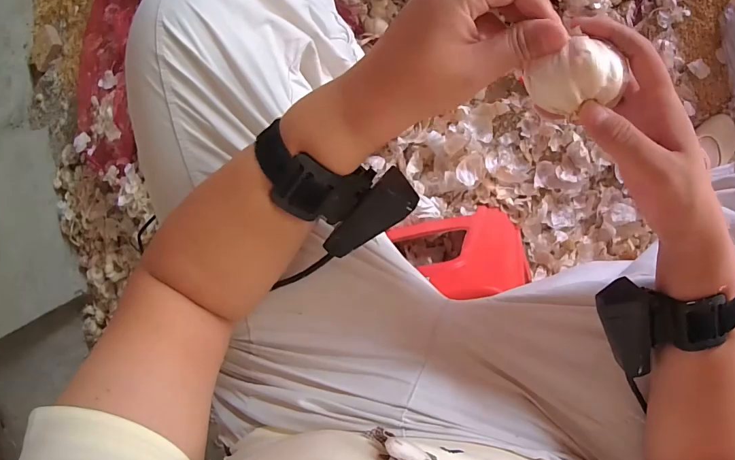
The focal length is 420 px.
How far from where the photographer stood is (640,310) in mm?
222

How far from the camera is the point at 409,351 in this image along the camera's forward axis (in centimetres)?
31.9

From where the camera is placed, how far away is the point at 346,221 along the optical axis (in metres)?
0.278

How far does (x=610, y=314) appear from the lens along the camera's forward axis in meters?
0.232

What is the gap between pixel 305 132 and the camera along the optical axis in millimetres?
233

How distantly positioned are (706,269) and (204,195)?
0.316 metres

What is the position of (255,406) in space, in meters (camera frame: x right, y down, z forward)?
(-0.100, 0.147, 0.326)

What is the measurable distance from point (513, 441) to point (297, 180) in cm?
23.8

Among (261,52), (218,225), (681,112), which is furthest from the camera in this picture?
(261,52)

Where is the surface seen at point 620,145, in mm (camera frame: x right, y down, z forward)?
(130, -44, 185)

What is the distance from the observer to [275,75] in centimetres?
34.0

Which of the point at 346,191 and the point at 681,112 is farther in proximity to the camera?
the point at 346,191

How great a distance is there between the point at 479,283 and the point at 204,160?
1.053 ft

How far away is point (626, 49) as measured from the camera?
0.185m

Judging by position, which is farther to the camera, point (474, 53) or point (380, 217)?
point (380, 217)

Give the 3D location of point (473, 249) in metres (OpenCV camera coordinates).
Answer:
(0.134, 0.025, 0.520)

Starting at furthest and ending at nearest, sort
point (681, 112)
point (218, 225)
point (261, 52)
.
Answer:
point (261, 52), point (218, 225), point (681, 112)

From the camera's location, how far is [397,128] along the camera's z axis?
22.2 cm

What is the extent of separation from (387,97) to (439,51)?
0.117 feet

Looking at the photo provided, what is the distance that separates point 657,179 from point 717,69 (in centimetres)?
64.8

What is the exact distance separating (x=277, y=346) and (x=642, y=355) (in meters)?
0.282

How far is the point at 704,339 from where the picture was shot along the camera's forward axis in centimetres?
19.2

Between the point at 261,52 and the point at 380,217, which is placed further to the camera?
the point at 261,52
